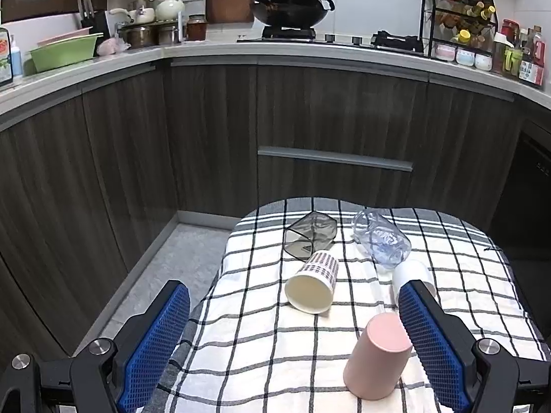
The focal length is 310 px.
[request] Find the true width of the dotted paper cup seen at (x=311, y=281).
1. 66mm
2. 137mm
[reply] 1
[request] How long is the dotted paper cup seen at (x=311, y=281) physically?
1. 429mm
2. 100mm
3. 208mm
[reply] 2
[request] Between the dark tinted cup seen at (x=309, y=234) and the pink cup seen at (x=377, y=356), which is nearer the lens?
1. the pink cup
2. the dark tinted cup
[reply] 1
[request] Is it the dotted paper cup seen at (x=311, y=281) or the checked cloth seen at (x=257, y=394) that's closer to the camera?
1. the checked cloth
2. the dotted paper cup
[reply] 1
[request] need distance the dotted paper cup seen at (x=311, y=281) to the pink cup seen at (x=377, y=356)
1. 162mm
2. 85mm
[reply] 1
